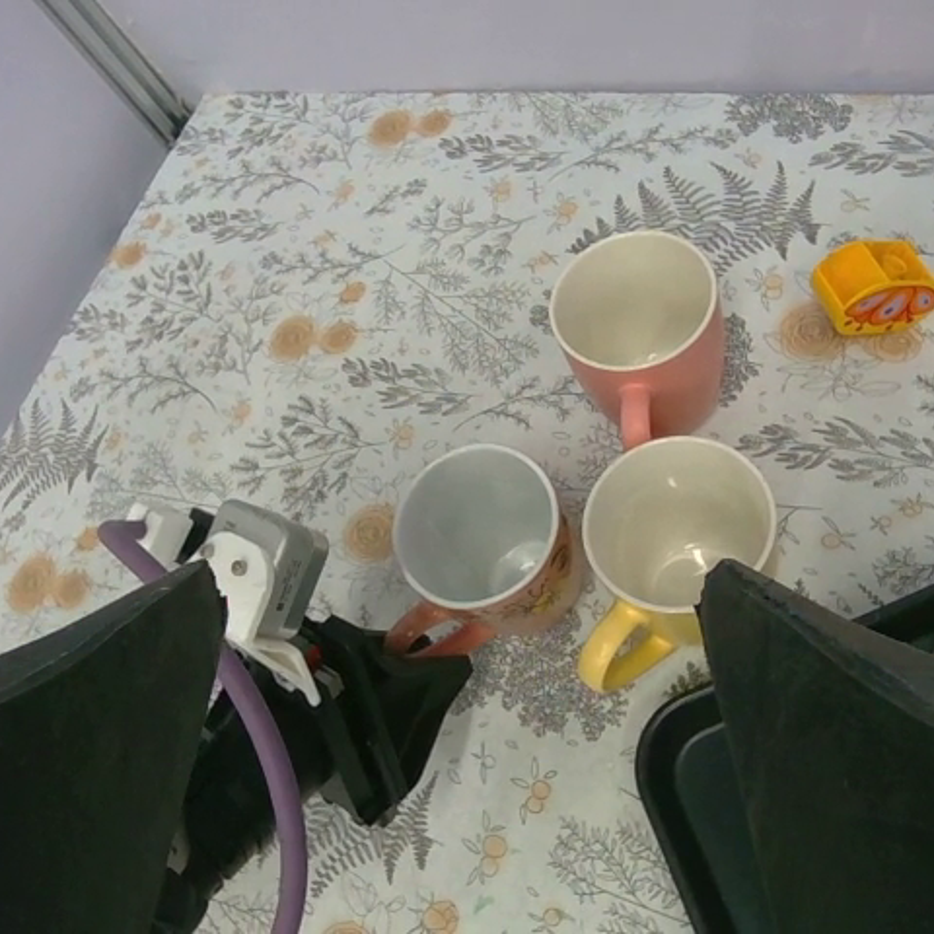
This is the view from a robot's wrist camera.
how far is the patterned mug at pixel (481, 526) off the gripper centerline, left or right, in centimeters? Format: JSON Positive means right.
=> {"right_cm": 1.0}
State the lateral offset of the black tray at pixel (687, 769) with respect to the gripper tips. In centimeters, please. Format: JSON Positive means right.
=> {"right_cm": 11.0}
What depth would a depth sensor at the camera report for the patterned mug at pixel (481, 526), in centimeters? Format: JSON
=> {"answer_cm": 43.5}
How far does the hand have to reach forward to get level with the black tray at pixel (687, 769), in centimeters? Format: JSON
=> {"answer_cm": 7.1}
